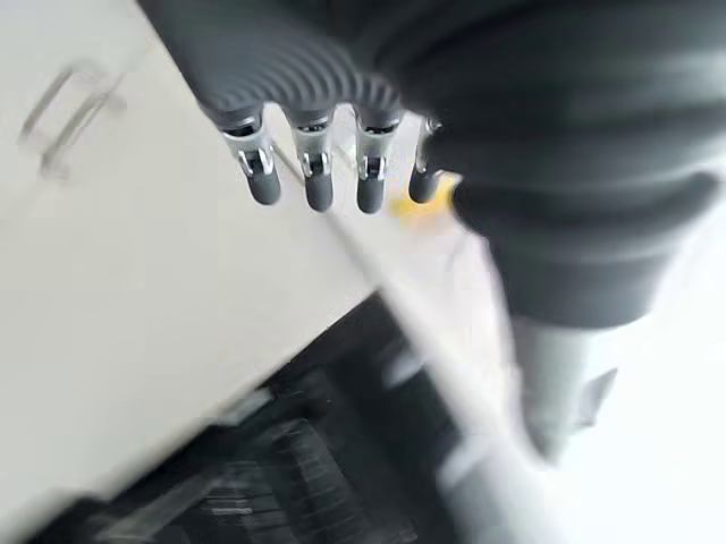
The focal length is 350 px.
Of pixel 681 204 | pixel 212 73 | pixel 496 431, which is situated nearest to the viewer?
pixel 681 204

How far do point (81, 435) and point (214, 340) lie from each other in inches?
9.69

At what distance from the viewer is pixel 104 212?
0.448 m

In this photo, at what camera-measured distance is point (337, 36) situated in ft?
0.199

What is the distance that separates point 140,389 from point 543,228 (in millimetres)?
508

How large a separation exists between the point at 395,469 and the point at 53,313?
1.599ft

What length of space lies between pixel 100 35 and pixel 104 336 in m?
0.371

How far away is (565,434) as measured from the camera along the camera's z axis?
97 mm

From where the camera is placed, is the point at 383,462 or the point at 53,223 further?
the point at 53,223

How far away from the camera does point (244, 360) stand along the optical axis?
1.308 ft

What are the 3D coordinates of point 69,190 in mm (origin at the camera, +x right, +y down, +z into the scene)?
(-387, -130, 459)

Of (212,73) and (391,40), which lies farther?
(212,73)

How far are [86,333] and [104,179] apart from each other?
19.8 centimetres

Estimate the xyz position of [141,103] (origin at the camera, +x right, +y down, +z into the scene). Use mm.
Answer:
(-273, -225, 425)

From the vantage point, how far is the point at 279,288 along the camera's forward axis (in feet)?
1.264

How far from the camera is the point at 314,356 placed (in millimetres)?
375

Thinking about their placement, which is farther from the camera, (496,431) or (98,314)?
(98,314)

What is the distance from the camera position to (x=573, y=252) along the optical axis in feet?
0.190

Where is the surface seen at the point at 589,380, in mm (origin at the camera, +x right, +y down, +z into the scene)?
(50, 20, 82)

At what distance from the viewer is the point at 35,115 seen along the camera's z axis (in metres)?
0.469

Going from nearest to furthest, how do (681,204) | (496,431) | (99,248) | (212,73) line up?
(681,204) → (212,73) → (496,431) → (99,248)

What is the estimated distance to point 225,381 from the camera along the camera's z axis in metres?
0.405

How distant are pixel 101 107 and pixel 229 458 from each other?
0.453 m
